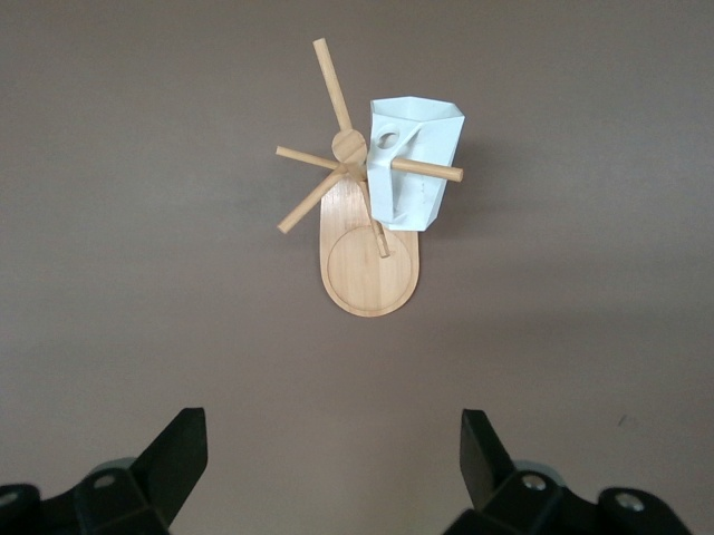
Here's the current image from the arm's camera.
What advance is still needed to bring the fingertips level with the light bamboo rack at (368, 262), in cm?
44.4
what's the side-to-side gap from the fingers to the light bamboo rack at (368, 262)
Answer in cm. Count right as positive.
+2.1
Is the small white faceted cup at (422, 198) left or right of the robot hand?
right
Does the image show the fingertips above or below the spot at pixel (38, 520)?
above
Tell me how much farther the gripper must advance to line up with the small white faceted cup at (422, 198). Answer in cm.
21.6
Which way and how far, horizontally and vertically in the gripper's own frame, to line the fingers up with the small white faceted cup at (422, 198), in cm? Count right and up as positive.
[+6.3, +10.7]
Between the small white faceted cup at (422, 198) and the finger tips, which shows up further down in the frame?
the finger tips
